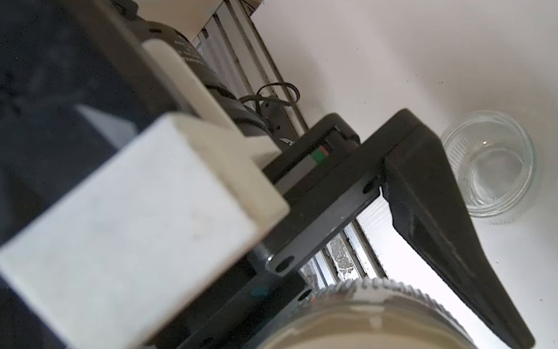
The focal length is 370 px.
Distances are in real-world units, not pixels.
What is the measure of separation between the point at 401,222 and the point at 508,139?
9.32 inches

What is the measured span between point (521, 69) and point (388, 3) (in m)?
0.174

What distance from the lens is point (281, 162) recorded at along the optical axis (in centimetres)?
14.0

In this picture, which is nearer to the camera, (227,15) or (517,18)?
(517,18)

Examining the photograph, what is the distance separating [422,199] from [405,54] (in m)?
0.318

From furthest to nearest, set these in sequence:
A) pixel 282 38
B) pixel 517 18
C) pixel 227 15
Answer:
pixel 227 15 > pixel 282 38 > pixel 517 18

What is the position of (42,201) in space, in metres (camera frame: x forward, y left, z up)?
(0.064, 0.034, -0.004)

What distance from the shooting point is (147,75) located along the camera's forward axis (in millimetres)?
68

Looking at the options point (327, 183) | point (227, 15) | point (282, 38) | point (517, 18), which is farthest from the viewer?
point (227, 15)

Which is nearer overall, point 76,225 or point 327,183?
point 76,225

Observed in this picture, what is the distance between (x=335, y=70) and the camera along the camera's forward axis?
45.8 cm

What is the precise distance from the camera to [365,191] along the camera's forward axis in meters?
0.138

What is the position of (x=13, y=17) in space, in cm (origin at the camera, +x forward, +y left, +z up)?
(6.8, 3.8, 2.1)

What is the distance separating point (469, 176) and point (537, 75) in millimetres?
103

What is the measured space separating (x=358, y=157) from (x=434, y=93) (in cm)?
27.8

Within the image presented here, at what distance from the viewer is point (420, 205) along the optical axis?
12.2 cm

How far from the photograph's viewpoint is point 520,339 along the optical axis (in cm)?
11.3

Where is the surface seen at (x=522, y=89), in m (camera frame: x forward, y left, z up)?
(0.308, -0.221, 0.074)

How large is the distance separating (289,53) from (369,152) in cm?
41.2

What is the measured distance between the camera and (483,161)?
31.9cm

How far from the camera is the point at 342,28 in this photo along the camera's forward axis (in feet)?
1.522

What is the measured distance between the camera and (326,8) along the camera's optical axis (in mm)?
488

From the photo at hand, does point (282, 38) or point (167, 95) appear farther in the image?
point (282, 38)
